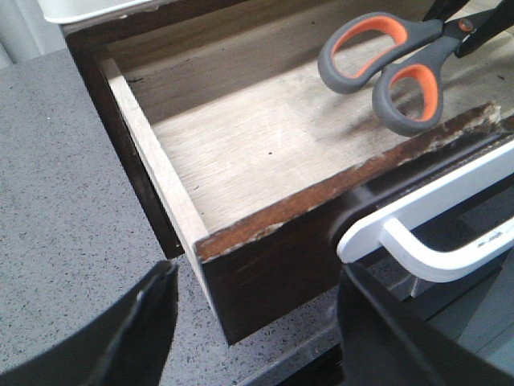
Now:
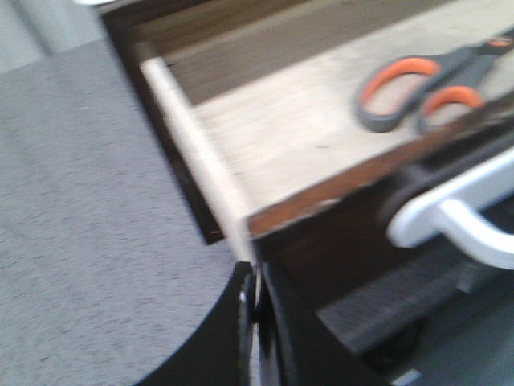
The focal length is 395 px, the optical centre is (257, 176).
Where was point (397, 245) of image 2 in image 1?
[348, 264]
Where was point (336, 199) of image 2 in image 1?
[284, 223]
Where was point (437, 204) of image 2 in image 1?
[381, 223]
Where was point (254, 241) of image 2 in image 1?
[204, 265]
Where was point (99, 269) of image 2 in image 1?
[57, 285]
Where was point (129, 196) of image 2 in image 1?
[92, 210]
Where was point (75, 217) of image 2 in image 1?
[33, 231]
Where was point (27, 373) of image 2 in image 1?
out of view
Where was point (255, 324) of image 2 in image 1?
on the gripper
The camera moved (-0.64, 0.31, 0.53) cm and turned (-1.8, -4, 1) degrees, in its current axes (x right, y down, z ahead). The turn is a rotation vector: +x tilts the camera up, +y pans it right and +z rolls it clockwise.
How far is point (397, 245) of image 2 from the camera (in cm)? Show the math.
Match in image 1: (348, 264)
Lens distortion: small
Corrected for the turn = (348, 264) rotated by (1.8, 4, -1) degrees = (378, 251)
Parallax in x = 378 - 397 = -19 px
Pixels from centre = 378 - 257 = 121 px
Depth = (focal length · move right - pixels from centre · move ahead) / parallax = (395 · (-0.64) - 121 · 0.53) / (-19) = (-252.8 - 64.13) / (-19) = -316.93 / (-19) = 16.7 cm
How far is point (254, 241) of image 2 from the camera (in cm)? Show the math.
Match in image 1: (204, 265)
Lens distortion: small
Corrected for the turn = (204, 265) rotated by (1.8, 4, -1) degrees = (234, 252)
Parallax in x = 234 - 254 = -20 px
Pixels from centre = 234 - 257 = -23 px
Depth = (focal length · move right - pixels from centre · move ahead) / parallax = (395 · (-0.64) - (-23) · 0.53) / (-20) = (-252.8 - (-12.19)) / (-20) = -240.61 / (-20) = 12.0 cm
